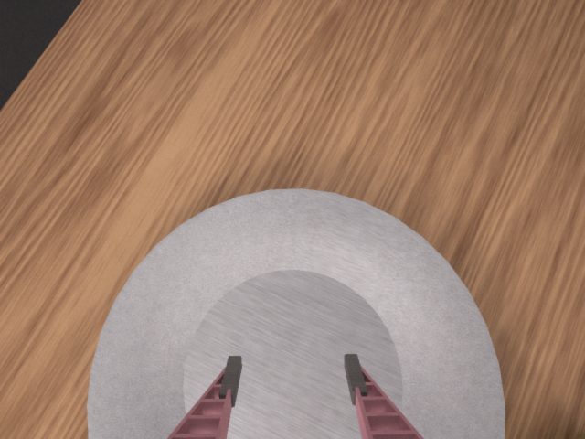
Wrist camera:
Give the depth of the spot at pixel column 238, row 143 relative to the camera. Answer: 28.9 cm
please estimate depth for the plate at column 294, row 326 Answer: 24.9 cm
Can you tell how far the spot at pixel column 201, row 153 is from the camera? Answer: 28.9 cm
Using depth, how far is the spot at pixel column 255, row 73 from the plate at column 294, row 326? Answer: 20.1 cm
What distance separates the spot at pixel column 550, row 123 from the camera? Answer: 27.5 cm
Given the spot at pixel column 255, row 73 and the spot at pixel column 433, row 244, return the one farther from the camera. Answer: the spot at pixel column 255, row 73
